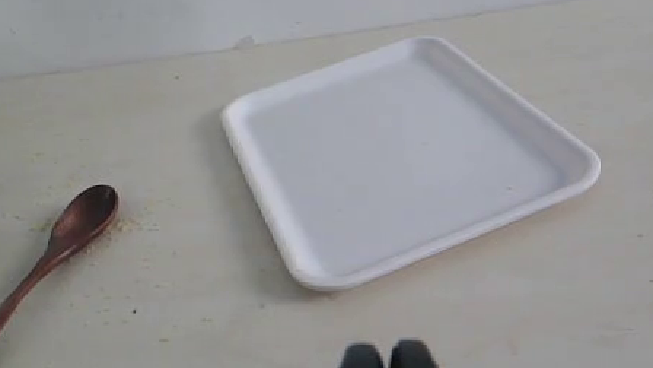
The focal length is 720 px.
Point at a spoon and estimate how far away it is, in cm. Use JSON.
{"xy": [89, 213], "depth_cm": 47.6}
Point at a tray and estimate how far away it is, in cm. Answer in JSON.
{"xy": [384, 158], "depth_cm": 48.8}
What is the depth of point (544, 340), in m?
0.340
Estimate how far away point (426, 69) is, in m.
0.584
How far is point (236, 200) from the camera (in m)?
0.481
